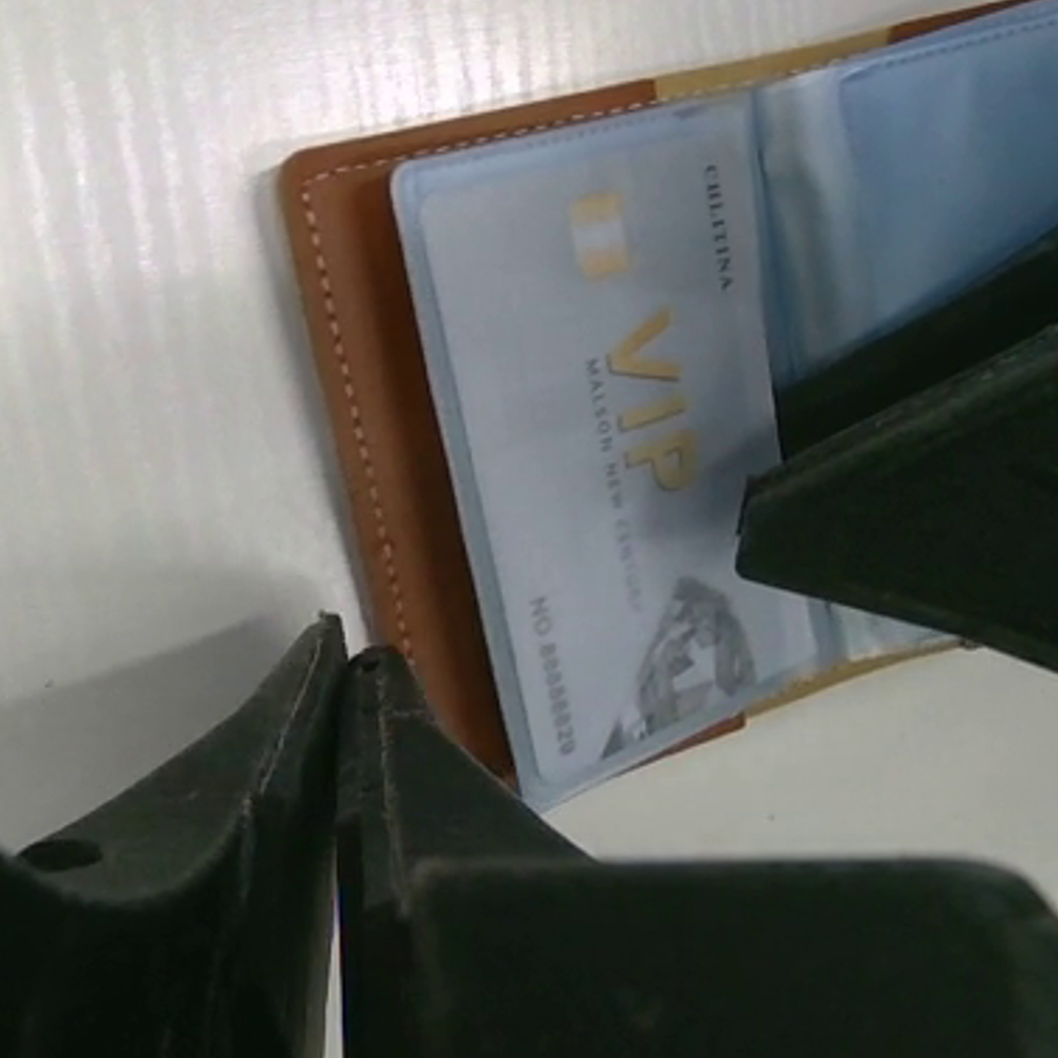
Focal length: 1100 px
Query: How far back from the lens is the whitish-blue credit card at (x=585, y=259) (inches)? Just the number.
Result: 6.1
Query: What is the longest dimension of the whitish-blue credit card at (x=585, y=259) (inches)? Just the number.
Result: 3.7
